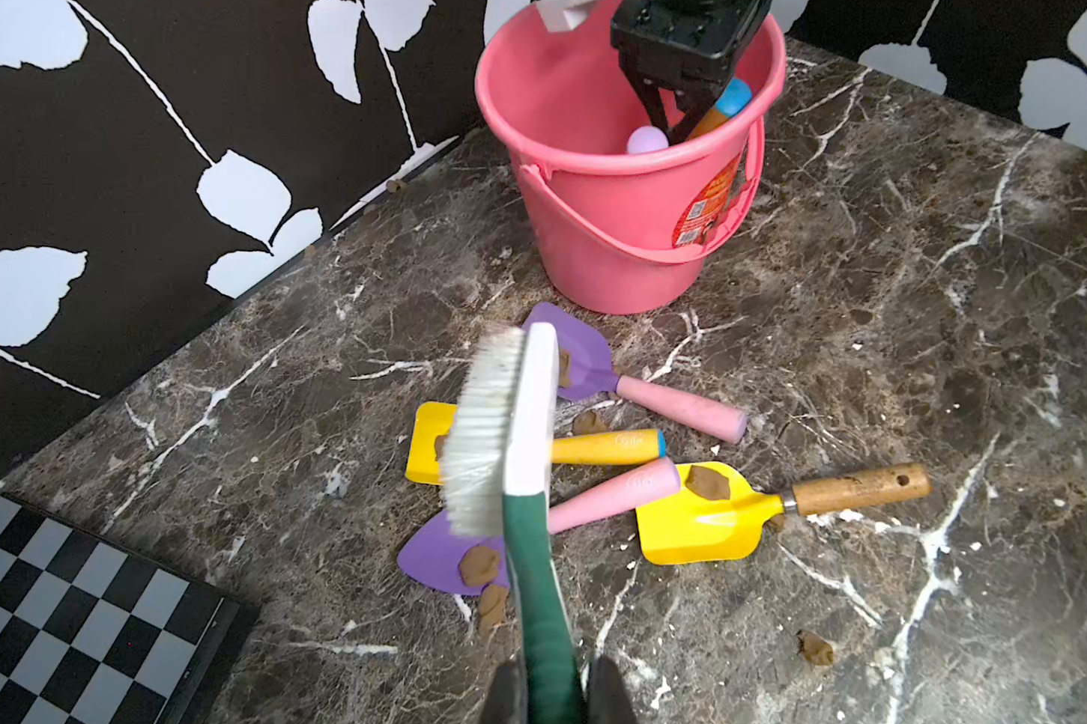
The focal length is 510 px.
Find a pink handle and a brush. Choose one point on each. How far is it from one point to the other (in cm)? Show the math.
Pink handle: pixel (709, 416), depth ≈ 37.8 cm
Brush: pixel (479, 451), depth ≈ 13.0 cm
Offset in the image plane ≈ 14.0 cm
Depth offset = 37.8 - 13.0 = 24.8 cm
Straight-line distance = √(offset in the image plane² + depth offset²) = √(14.0² + 24.8²) = 28.5 cm
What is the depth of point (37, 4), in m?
0.356
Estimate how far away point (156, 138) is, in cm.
44.3
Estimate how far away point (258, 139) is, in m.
0.501
